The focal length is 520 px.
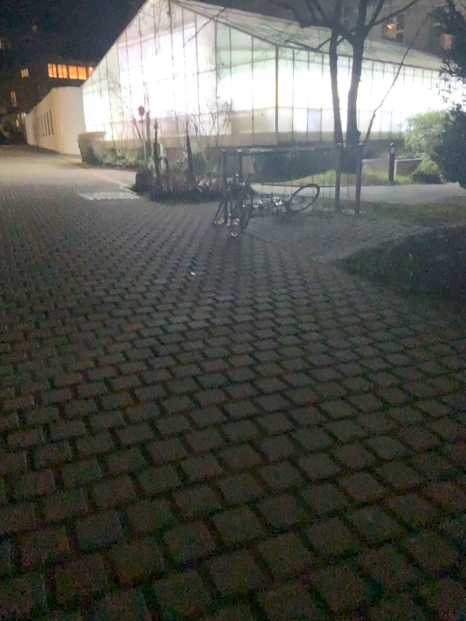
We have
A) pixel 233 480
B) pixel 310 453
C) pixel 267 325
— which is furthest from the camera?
pixel 267 325

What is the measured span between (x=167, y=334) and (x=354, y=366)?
141 cm

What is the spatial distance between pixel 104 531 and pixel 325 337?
2384 millimetres

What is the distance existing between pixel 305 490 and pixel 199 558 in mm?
576

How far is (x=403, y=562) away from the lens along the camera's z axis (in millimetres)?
1837

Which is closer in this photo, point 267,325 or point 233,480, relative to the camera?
point 233,480

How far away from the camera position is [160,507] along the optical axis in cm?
209

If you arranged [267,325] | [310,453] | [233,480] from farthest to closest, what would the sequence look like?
[267,325] → [310,453] → [233,480]

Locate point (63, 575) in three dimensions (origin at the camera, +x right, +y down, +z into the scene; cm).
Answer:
(-58, 93, 176)

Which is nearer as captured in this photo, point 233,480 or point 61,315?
point 233,480

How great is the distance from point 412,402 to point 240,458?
44.9 inches

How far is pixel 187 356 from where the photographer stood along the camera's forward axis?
139 inches

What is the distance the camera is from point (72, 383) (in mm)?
3170

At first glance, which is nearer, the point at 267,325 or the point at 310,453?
the point at 310,453

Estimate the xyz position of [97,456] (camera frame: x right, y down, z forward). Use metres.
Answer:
(-0.63, 0.71, 2.42)

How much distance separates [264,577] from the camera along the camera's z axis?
5.78 feet

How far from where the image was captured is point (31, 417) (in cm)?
277

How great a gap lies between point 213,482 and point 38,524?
2.34ft

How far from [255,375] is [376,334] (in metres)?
1.24

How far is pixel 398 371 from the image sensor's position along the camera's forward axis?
11.0 feet

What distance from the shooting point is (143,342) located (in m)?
3.81

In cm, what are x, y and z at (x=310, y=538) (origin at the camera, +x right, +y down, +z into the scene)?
(29, 88, 194)

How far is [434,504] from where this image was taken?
7.00ft
